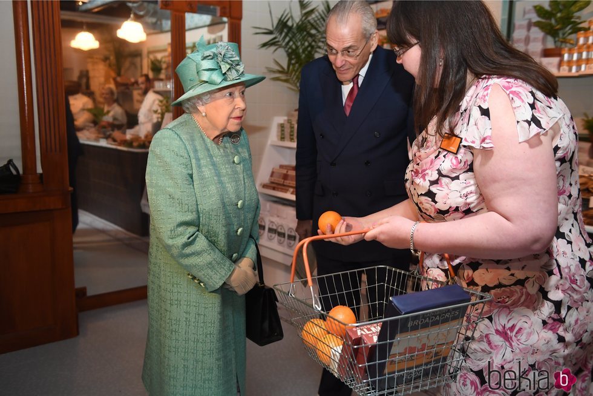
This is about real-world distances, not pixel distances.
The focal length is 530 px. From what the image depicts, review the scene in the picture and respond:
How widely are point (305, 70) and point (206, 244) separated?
1.18m

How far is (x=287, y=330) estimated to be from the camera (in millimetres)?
3750

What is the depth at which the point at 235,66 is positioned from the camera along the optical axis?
199cm

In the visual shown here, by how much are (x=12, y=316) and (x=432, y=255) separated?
2927 millimetres

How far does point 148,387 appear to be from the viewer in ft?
7.23

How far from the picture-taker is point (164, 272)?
6.58 ft

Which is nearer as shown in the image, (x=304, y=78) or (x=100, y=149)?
(x=304, y=78)

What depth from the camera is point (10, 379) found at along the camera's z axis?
3.03 meters

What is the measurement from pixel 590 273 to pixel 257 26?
374 centimetres

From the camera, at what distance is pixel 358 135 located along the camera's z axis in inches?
95.2

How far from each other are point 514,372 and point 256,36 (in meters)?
3.78

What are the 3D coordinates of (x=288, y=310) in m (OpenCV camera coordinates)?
(-0.02, 0.29, 1.34)

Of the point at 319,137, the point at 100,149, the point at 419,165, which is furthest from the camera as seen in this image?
the point at 100,149

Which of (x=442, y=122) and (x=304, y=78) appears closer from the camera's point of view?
(x=442, y=122)

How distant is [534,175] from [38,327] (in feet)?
10.9

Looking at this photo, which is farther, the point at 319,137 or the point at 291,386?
the point at 291,386

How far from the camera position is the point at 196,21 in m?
4.11

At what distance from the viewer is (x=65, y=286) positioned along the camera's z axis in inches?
139

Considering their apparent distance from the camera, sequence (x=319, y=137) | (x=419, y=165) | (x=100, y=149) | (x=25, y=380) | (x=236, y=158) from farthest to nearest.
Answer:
1. (x=100, y=149)
2. (x=25, y=380)
3. (x=319, y=137)
4. (x=236, y=158)
5. (x=419, y=165)

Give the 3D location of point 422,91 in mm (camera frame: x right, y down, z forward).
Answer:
(326, -276, 1360)

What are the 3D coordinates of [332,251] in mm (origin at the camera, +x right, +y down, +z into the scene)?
(174, 259, 2549)

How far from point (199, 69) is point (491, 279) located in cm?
123

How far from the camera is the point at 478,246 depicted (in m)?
1.19
